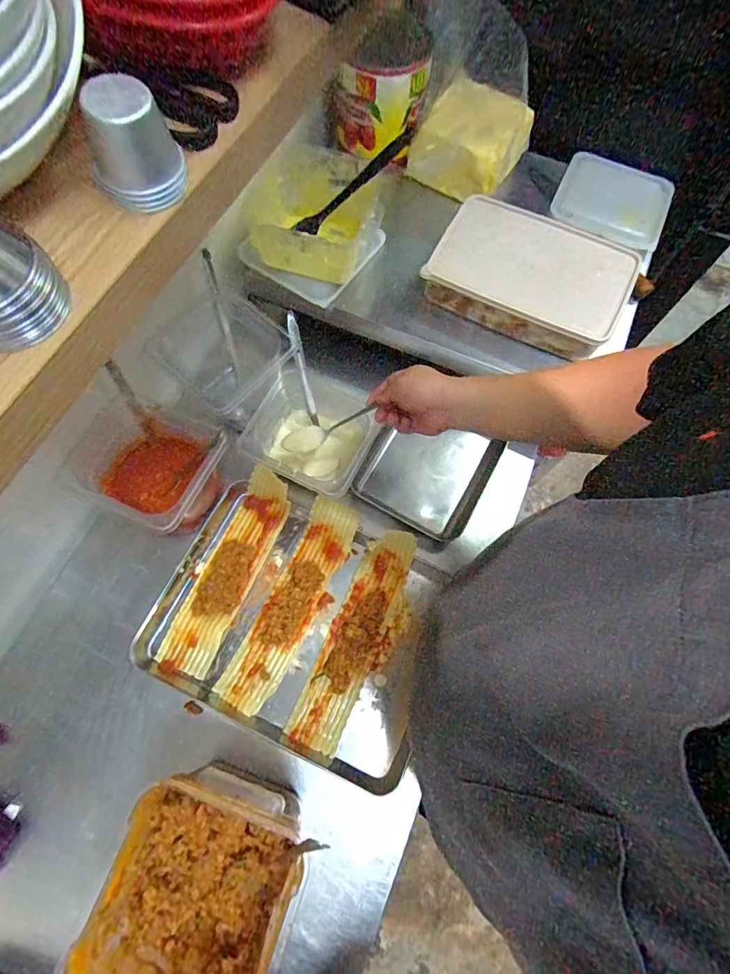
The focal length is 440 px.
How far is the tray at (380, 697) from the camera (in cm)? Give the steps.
Edges: (148, 611), (408, 763)
Real size ≈ 43.4 cm
Size in the image = √((408 − 148)² + (763 − 611)²) = 301 px
Distance = focal length × real size / size in the image = 440 × 43.4 / 301 = 63.4 cm
